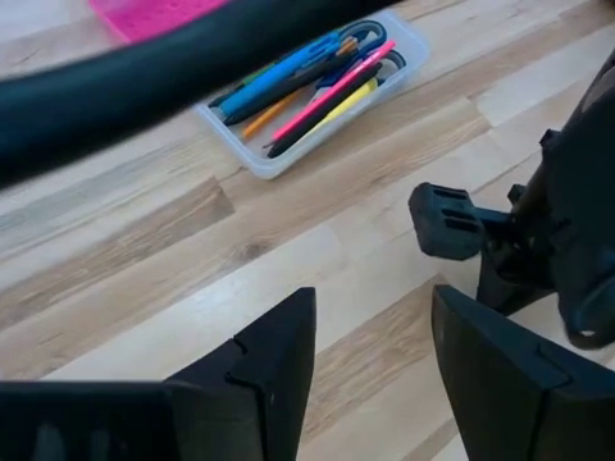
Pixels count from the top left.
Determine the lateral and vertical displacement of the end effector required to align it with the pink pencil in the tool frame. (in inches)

right 1.1 inches; up 3.3 inches

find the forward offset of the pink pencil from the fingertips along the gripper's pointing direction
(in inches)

13.2 inches

